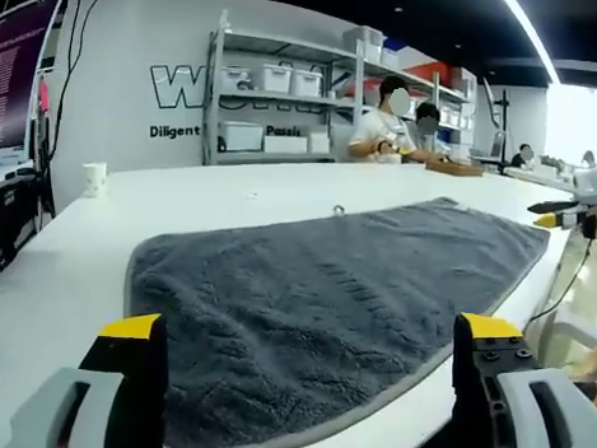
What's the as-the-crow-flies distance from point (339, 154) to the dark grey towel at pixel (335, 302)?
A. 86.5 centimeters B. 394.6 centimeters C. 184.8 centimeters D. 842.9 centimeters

C

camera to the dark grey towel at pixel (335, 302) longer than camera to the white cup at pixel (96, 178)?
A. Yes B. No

B

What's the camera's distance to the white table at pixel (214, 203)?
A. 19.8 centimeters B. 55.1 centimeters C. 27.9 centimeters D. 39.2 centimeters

B

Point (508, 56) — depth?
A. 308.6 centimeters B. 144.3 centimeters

A

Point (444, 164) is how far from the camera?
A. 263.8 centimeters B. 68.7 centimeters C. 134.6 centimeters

C

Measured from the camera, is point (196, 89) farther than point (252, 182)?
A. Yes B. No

A

